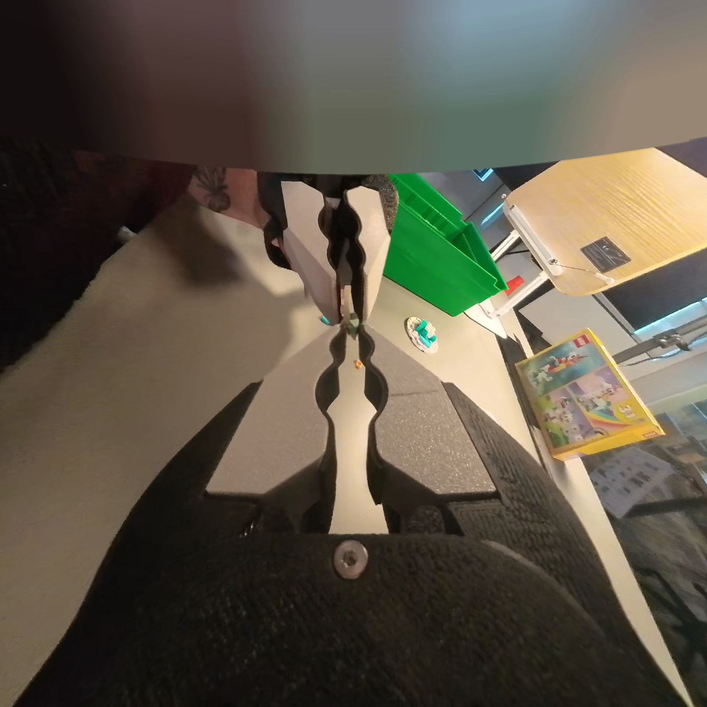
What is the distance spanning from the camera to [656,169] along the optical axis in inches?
19.92

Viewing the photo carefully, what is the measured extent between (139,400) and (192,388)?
30 mm

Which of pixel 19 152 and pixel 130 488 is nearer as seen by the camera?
pixel 19 152

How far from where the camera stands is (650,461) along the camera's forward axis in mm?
1852

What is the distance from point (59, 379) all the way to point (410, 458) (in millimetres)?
198

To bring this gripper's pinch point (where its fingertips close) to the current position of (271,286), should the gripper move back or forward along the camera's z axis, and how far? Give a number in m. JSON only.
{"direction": "forward", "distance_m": 0.151}

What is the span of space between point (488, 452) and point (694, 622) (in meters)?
3.102

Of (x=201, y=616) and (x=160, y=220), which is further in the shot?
(x=160, y=220)

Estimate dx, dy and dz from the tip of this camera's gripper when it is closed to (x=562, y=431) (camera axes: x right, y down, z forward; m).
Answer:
(0.349, 0.144, 0.343)

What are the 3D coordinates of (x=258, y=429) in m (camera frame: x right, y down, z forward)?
(-0.026, 0.021, 0.080)

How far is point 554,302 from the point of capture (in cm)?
344.2

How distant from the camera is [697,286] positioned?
1643 mm

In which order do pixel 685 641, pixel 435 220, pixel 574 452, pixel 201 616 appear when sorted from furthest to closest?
pixel 685 641 > pixel 435 220 > pixel 574 452 > pixel 201 616

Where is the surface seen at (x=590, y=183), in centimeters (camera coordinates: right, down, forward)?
(45.7, -32.8, 57.2)

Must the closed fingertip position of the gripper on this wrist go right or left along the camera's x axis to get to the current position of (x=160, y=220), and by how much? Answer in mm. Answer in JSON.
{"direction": "left", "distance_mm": 168}

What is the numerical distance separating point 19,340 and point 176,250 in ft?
0.435

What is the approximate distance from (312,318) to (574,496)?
1.629 ft

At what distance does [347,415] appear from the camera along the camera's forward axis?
27.5 centimetres

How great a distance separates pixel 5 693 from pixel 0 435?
99 mm

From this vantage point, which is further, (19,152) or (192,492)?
(19,152)

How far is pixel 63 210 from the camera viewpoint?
148 millimetres

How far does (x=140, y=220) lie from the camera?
241mm

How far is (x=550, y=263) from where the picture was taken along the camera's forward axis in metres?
0.528

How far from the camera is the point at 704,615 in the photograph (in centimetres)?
222.8

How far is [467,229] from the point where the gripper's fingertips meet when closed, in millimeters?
573

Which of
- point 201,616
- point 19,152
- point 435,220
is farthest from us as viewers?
point 435,220

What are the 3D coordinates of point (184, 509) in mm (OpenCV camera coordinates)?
(-35, 32, 62)
